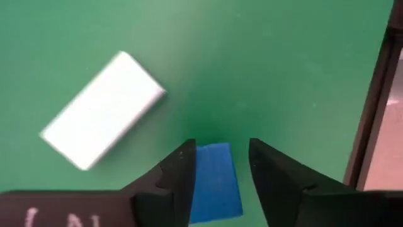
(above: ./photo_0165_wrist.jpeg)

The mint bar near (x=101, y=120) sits 6.4 cm from the gripper's fingertips.
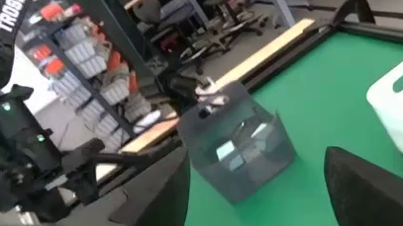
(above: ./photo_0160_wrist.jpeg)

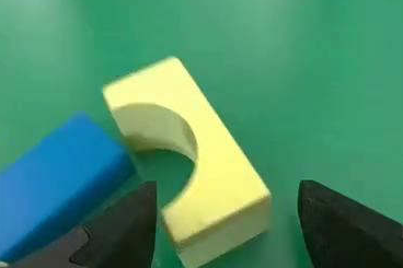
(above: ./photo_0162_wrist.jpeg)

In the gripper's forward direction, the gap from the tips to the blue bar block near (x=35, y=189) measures 1.2 cm.
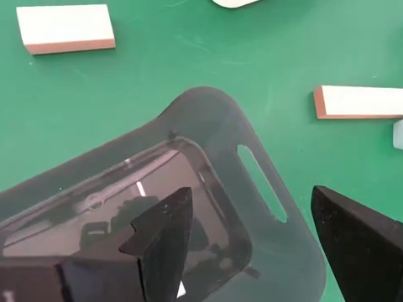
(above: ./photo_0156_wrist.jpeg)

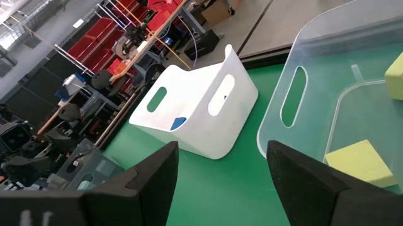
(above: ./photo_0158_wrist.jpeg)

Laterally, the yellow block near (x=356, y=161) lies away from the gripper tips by 9.4 cm to the right.
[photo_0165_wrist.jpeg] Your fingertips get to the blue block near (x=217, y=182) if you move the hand 0.3 cm to the left, 0.9 cm down and 1.4 cm back.
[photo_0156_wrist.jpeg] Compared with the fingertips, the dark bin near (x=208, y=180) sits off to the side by 2.5 cm to the left.
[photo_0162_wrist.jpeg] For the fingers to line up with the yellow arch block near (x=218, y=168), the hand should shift 0.3 cm to the left.
